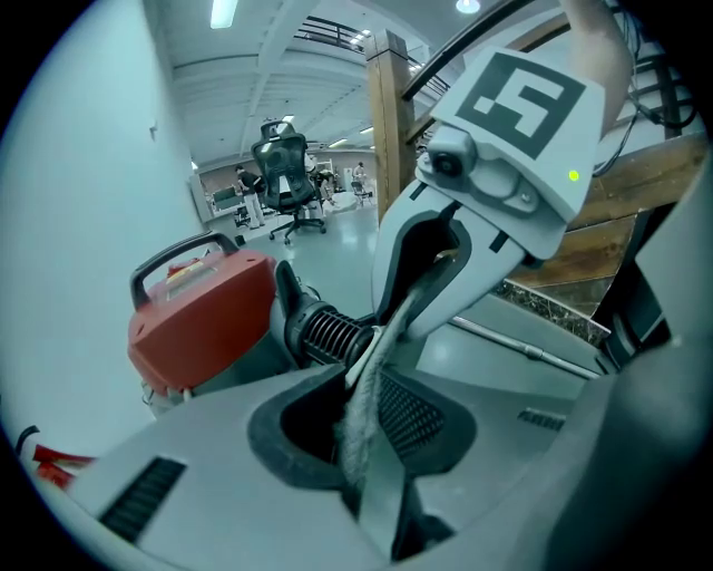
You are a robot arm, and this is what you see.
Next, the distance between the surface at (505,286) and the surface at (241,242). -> 2.56 m.
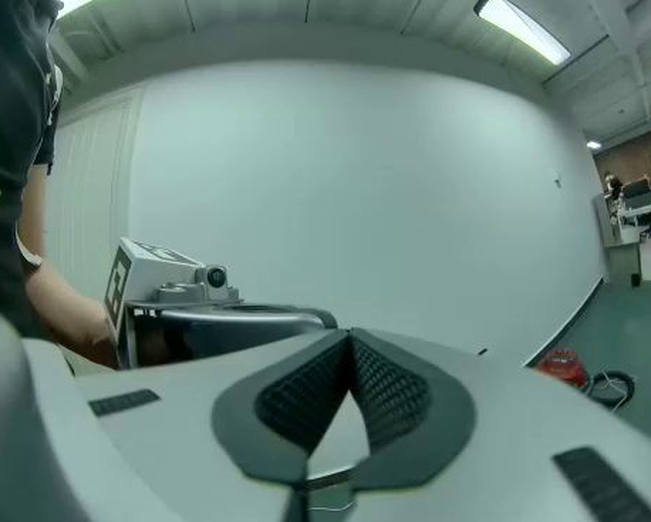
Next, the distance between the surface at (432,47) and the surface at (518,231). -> 1.54 m.
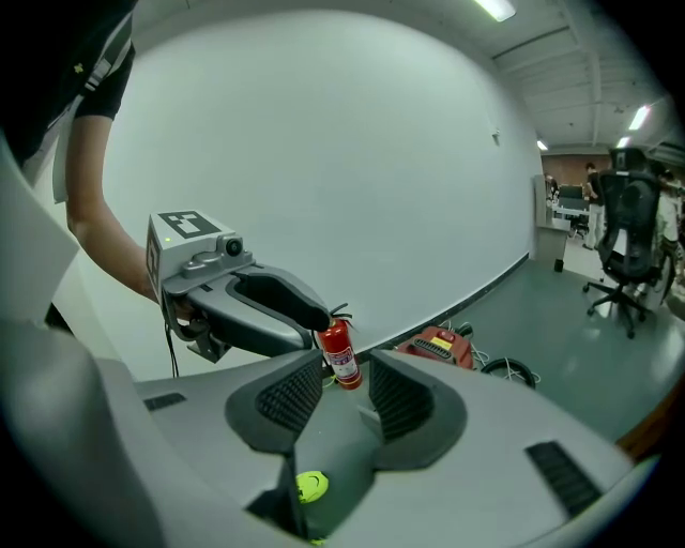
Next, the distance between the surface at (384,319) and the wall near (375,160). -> 0.80 m.
